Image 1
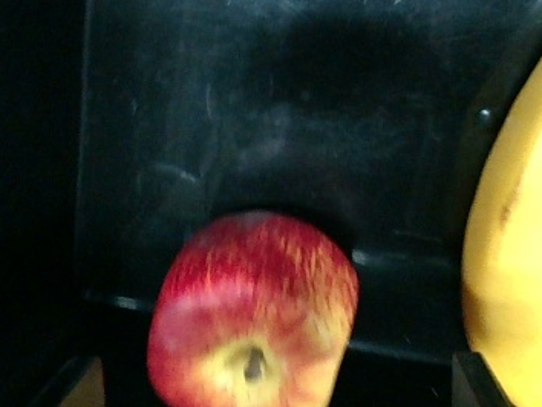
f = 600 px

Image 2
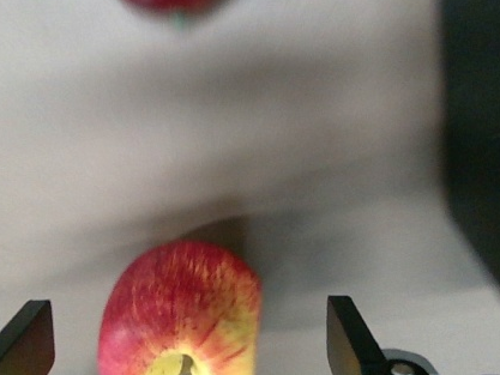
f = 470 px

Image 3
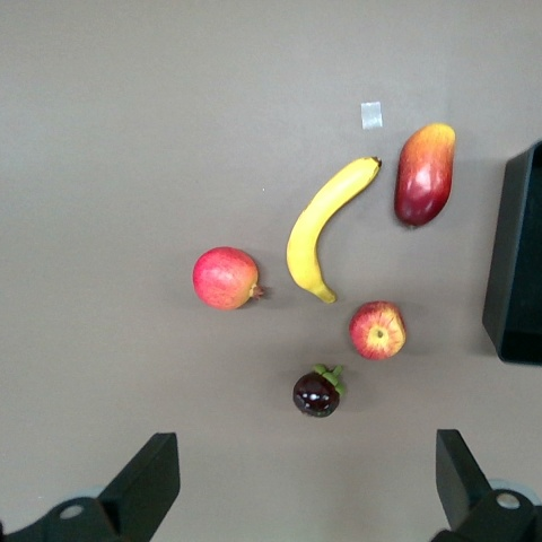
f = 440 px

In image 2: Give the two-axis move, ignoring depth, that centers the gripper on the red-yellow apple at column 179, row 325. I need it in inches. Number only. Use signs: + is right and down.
-0.2, +0.4

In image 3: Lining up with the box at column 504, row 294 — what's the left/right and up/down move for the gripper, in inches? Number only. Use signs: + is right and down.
+7.5, -0.6

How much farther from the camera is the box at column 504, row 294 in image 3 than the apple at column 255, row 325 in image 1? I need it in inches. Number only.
11.5

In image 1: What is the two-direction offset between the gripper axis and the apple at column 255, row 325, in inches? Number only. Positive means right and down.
-0.4, -0.2

